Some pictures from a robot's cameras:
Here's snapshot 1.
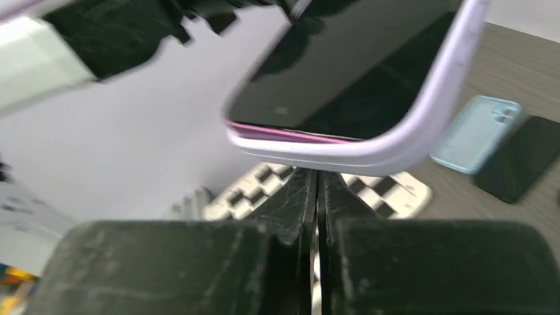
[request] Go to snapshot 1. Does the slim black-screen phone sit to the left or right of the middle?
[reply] Right
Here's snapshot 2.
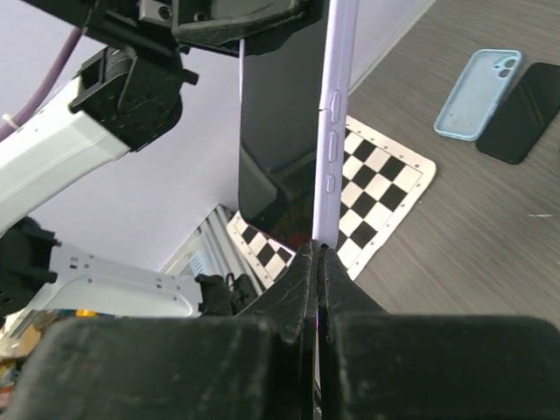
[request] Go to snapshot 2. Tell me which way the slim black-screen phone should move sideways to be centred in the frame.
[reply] Left
